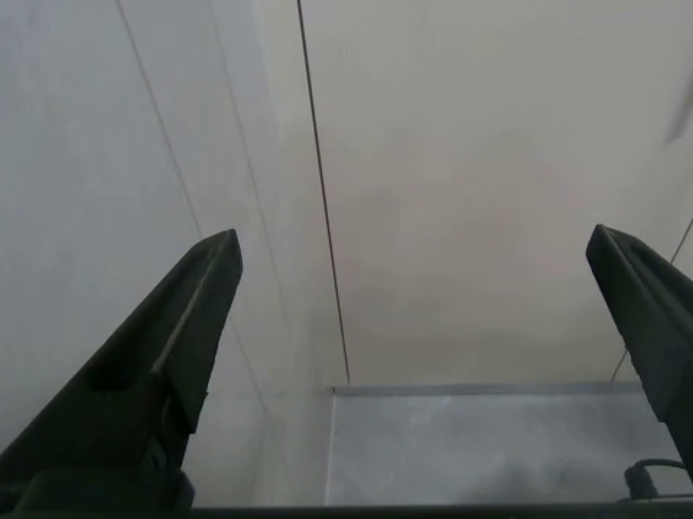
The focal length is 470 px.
Am I right that the floor at (500, 447) is closer to the camera than the spot at (667, 104), or not? (yes/no)
No.

Judging by depth only, is the spot at (585, 36) nearer to the viewer than the spot at (419, 274)? (yes/no)
Yes.

What is the range offset of the spot at (438, 414) behind the spot at (351, 139)? In centimetres, please.
32.7

From the viewpoint of this shot, is the spot at (422, 382) under 120 centimeters away? (yes/no)
Yes.

What distance separates the spot at (514, 146) from the camera? In centimetres, please.
41.9

